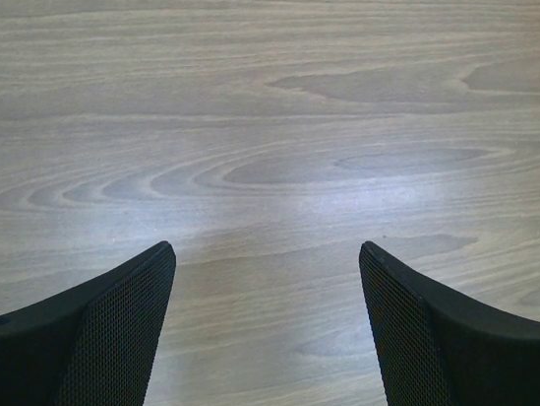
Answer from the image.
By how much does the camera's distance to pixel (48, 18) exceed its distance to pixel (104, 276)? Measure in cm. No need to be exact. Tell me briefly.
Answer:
by 19 centimeters
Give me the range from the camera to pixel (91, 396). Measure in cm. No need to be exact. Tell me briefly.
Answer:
Estimated at 9 centimeters.
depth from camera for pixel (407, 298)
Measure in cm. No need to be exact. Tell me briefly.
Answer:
Roughly 9 centimeters from the viewpoint.
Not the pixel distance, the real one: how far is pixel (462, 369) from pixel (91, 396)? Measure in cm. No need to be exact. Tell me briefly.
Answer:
Around 8 centimeters.
